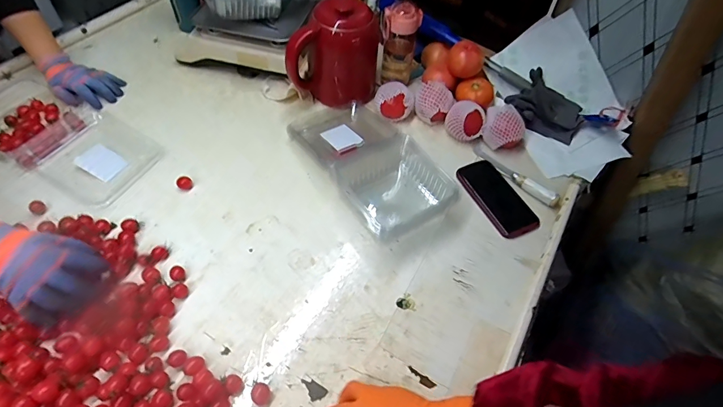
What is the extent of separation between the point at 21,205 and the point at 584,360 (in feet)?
4.309

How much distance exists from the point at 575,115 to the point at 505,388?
65.2 centimetres

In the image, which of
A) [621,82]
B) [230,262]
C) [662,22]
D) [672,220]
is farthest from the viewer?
[672,220]

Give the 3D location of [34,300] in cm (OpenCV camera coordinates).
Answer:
(-43.4, 12.9, 52.4)

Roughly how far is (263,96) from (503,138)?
1.735 ft

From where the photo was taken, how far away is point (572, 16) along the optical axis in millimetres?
815

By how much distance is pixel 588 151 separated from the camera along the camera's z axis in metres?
0.816

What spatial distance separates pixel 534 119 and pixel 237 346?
0.730 metres

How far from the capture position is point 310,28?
77.3cm

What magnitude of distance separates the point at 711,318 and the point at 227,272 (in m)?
0.979

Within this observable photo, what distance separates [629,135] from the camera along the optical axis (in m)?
0.863

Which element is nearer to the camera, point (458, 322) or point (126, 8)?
point (458, 322)

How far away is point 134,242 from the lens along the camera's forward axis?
2.130 ft

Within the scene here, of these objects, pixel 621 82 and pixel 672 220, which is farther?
pixel 672 220

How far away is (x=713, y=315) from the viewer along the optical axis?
2.709ft

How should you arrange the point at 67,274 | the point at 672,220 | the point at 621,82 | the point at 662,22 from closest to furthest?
the point at 67,274 < the point at 662,22 < the point at 621,82 < the point at 672,220

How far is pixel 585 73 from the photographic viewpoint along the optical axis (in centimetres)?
87.6

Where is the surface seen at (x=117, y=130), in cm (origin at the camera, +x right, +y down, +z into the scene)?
(-48.3, -14.5, 78.1)

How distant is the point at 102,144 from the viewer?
0.762 metres

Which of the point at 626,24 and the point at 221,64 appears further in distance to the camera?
the point at 221,64

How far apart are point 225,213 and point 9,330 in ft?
1.080

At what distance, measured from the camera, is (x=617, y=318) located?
1.035 meters

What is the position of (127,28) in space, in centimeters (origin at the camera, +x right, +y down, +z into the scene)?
(-61.3, -46.0, 103.5)
